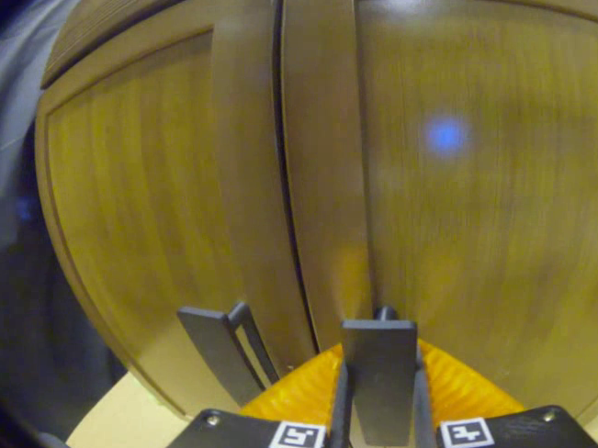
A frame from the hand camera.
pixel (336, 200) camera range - 0.111 m
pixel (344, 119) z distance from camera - 0.098 m
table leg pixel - Not in frame
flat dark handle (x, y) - (378, 366)
